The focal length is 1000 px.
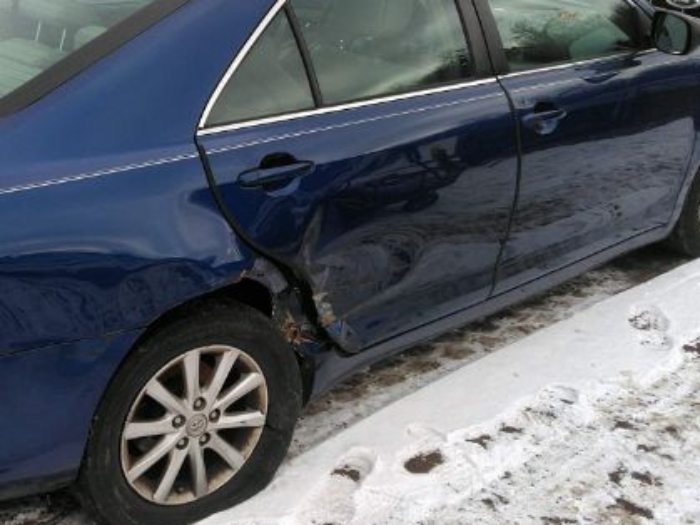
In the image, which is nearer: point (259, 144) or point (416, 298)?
point (259, 144)

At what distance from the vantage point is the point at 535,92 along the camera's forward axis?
3.58 m

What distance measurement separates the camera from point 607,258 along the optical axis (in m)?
4.29

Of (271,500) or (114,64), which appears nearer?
(114,64)

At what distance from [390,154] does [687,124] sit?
1.87 m

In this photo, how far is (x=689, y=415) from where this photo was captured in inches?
144

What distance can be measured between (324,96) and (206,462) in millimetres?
1113

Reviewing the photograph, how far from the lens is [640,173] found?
4216mm

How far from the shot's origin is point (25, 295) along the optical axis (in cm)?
225

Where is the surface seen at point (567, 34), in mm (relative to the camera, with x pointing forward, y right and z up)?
(3837, 795, 847)

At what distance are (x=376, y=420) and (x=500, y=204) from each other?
0.85 metres

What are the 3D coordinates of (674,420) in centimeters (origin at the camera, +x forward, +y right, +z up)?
(361, 110, -54)

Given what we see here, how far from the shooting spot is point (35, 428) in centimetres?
237

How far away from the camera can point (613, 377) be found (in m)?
3.86

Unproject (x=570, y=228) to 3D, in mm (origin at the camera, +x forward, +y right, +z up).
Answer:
(3942, 826, 132)

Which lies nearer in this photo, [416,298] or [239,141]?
[239,141]

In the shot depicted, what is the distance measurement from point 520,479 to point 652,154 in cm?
167

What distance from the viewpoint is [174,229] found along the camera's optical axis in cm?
250

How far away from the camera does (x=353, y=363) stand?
323 cm

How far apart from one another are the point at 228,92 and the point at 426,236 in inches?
35.5

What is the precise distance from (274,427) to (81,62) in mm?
1179
